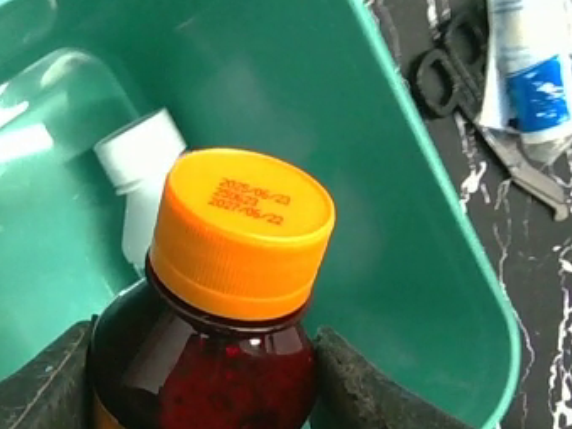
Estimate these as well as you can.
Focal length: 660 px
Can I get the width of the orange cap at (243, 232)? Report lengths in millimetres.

~26 millimetres.

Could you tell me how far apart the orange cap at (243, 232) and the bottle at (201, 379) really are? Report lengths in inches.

~1.1 inches.

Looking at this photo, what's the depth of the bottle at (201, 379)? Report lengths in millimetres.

~110 millimetres.

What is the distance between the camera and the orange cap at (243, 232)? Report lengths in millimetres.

~98 millimetres.

